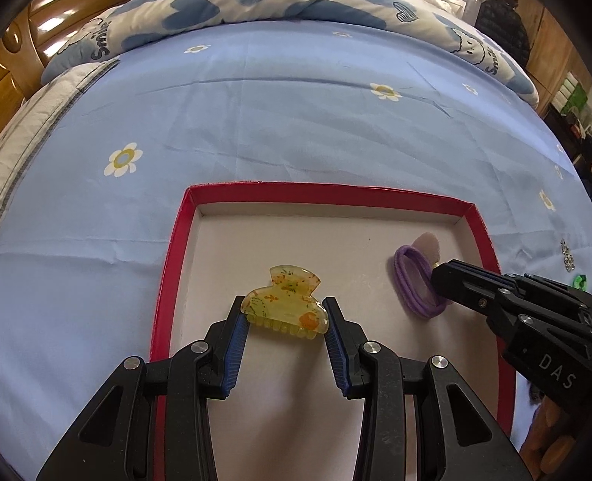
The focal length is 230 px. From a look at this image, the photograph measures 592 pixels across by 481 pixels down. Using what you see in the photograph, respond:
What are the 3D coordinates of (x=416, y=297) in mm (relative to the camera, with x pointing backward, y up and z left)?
(-129, -35, -75)

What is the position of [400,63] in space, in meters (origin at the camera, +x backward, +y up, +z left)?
(-0.320, 0.341, -0.206)

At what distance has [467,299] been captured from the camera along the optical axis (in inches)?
3.93

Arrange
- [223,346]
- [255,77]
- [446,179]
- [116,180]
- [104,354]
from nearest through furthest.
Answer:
1. [223,346]
2. [104,354]
3. [116,180]
4. [446,179]
5. [255,77]

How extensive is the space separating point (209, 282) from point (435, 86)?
1.471ft

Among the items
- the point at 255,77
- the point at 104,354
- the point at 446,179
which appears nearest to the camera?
the point at 104,354

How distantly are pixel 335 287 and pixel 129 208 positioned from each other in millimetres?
163

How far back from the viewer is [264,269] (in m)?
0.14

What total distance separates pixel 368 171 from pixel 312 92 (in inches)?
5.03

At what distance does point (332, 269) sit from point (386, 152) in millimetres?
126

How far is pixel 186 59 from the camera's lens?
0.28m

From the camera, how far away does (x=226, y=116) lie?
20.1cm

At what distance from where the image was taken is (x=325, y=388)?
0.352ft

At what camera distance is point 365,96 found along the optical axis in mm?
236

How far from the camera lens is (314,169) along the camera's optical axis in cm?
17.6

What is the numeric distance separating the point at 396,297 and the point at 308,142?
0.14 metres

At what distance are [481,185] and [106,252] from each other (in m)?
0.35

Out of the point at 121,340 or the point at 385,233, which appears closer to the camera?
the point at 121,340

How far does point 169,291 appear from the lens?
109mm

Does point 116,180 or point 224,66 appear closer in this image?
point 116,180

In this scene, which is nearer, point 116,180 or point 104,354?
point 104,354

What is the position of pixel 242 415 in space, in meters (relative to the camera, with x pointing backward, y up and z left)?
(-0.097, -0.093, 0.027)

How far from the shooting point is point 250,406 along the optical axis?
99mm
